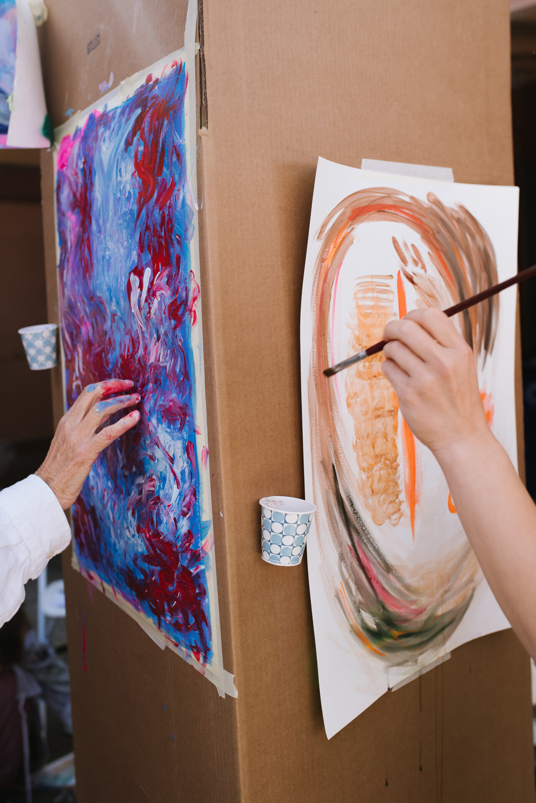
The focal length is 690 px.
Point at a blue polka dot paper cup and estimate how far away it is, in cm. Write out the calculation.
Location: (285, 529)
Opposite edges: (281, 565), (288, 496)
Apparent span = sqrt((288 - 281)^2 + (565 - 496)^2) = 69 px
Actual span ≈ 5.9 cm
Distance = focal length * actual span / apparent span = 690 * 5.9 / 69 = 59.0 cm
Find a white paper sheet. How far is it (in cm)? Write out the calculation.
Location: (393, 484)
Opposite edges: (373, 701), (409, 179)
Apparent span = sqrt((409 - 373)^2 + (701 - 179)^2) = 523 px
Actual span ≈ 52.3 cm
Distance = focal length * actual span / apparent span = 690 * 52.3 / 523 = 69.0 cm
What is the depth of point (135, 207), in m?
0.674
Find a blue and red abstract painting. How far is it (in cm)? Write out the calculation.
Location: (147, 349)
Opposite edges: (113, 94), (180, 653)
Apparent span = sqrt((180 - 113)^2 + (653 - 94)^2) = 563 px
Actual span ≈ 55.8 cm
Distance = focal length * actual span / apparent span = 690 * 55.8 / 563 = 68.4 cm
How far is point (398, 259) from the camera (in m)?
0.698
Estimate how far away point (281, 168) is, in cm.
62.0
